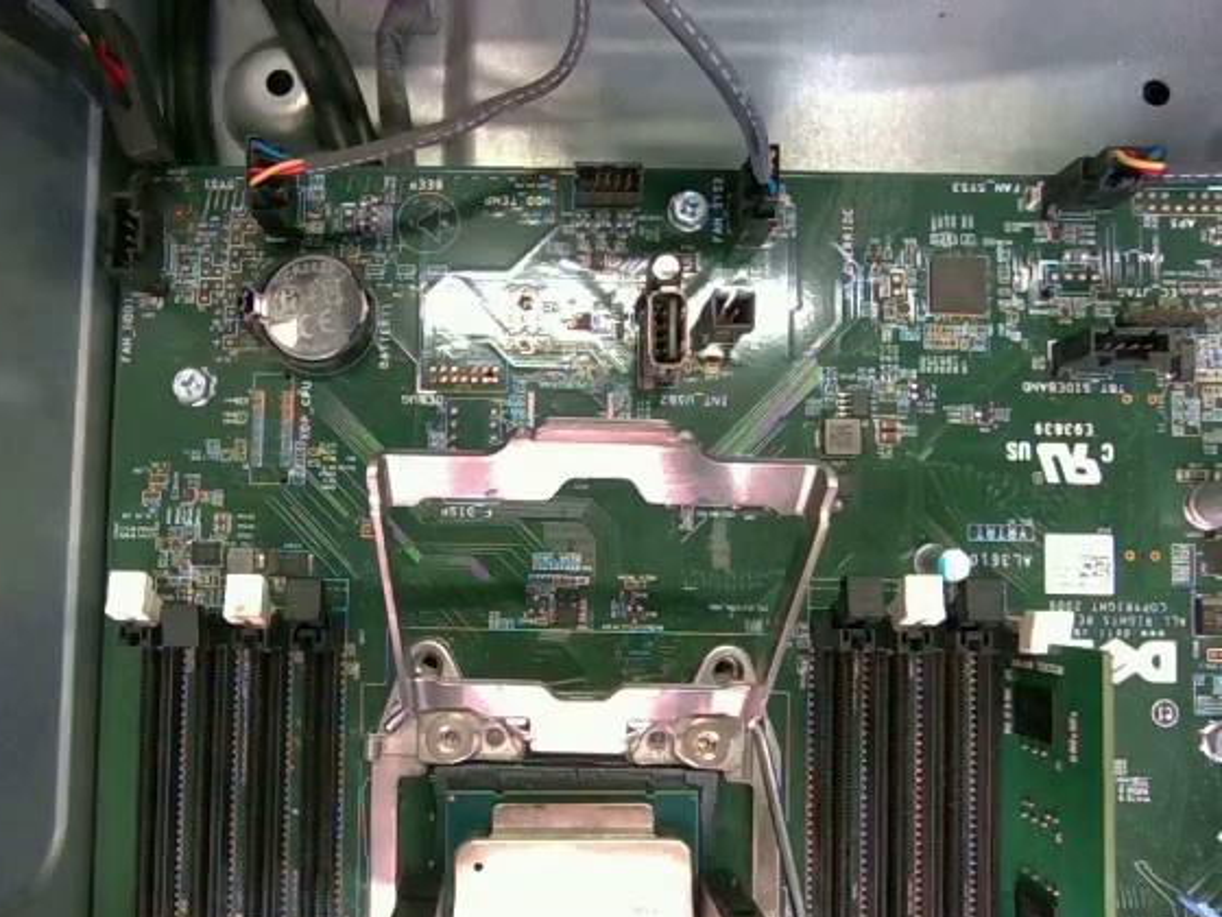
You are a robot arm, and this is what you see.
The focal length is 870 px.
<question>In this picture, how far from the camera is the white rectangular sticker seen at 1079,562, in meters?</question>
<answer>0.161 meters from the camera.</answer>
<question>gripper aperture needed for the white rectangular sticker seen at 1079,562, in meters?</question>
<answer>Approximately 0.013 meters.</answer>
